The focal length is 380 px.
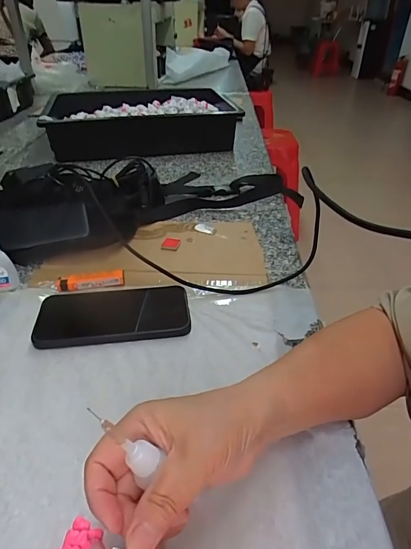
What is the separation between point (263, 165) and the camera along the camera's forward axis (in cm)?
84.2

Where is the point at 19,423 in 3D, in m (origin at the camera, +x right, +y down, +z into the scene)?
(-0.158, 0.126, 0.319)

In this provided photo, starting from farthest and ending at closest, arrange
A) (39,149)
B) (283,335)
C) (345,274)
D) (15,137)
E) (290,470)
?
(345,274), (15,137), (39,149), (283,335), (290,470)

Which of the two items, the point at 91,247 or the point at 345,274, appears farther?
the point at 345,274

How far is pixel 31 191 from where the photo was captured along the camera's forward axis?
580mm

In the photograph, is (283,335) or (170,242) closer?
(283,335)

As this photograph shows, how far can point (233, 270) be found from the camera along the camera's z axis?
1.668ft

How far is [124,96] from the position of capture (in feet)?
3.427

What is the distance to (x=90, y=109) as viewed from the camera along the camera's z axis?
3.309 ft

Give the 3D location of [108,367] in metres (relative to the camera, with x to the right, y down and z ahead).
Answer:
(-0.094, 0.090, 0.365)

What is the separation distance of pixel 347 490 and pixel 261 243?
1.172ft

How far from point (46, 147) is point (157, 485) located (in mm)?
864

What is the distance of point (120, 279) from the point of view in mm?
473

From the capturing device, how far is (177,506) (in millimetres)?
199

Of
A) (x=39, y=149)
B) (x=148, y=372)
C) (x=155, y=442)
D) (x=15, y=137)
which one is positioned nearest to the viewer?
(x=155, y=442)

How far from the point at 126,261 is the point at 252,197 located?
275 millimetres

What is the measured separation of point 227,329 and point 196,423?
18.5 centimetres

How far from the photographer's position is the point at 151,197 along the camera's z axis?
62.3 cm

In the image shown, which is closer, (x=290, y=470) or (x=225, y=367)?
(x=290, y=470)

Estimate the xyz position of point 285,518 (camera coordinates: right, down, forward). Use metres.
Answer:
(0.055, 0.169, 0.260)

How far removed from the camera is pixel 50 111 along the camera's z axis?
3.324 feet

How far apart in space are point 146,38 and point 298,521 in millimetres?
1607

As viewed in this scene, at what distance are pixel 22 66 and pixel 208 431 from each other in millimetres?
1541
